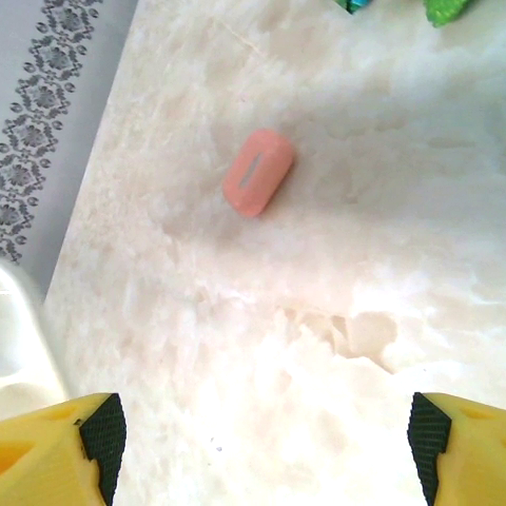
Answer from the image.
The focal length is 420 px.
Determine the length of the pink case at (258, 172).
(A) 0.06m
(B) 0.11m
A
